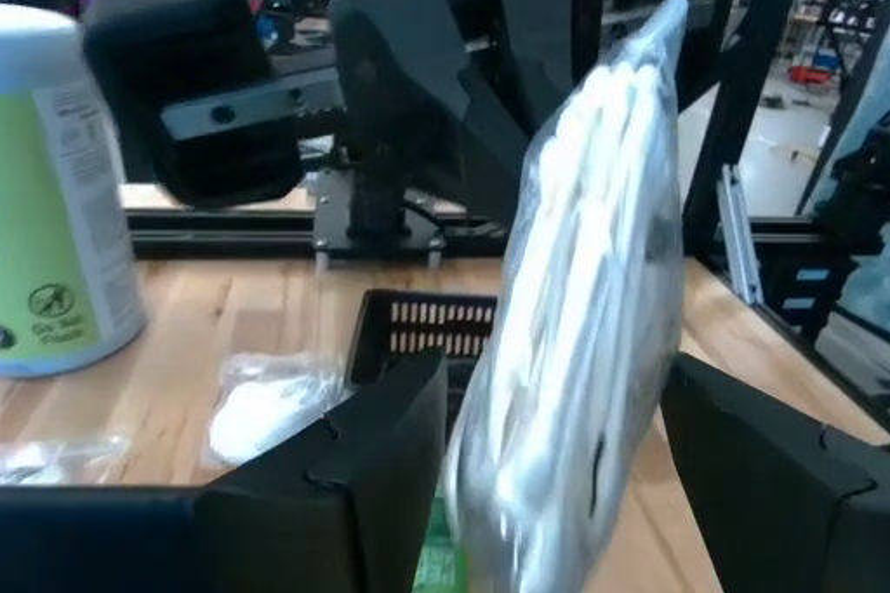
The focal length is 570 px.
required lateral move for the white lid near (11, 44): left
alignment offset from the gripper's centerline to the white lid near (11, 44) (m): left by 0.27 and up by 0.08
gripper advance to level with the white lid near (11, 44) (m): 0.22
